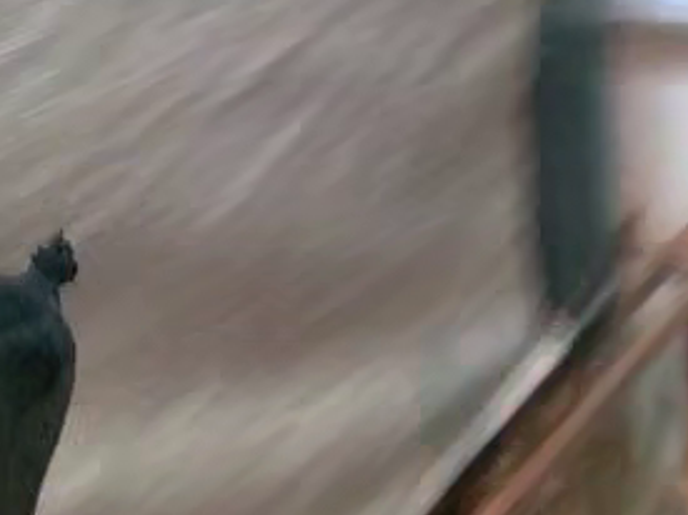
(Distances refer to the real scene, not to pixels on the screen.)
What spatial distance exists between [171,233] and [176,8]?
60 millimetres

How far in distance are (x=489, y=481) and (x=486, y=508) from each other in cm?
1.4

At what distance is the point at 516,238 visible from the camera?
419 millimetres

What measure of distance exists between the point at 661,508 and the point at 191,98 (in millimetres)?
534

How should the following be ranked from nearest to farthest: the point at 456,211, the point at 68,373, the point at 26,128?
the point at 68,373 → the point at 26,128 → the point at 456,211

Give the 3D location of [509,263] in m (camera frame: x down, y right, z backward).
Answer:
(0.002, 0.067, -0.419)

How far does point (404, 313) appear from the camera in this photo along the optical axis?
368 mm

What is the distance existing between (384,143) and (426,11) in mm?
45

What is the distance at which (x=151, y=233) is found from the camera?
0.27 metres

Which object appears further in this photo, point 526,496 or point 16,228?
point 526,496

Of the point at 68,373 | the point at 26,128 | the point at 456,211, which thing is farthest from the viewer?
the point at 456,211

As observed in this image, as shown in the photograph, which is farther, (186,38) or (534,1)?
(534,1)

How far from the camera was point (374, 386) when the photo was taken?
1.191 ft

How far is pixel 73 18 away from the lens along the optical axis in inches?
9.37

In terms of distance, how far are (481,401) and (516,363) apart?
0.098 ft

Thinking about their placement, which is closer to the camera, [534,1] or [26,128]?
[26,128]

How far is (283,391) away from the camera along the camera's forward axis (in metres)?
0.33

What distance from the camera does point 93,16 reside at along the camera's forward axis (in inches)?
9.51

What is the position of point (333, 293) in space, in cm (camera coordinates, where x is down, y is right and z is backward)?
(1.2, -0.4, -33.3)

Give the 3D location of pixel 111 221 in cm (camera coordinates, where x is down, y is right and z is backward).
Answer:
(-0.9, -6.0, -26.1)

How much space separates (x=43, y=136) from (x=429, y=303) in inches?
7.01

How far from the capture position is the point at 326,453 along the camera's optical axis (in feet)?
1.15

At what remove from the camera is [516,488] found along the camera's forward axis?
1.510ft
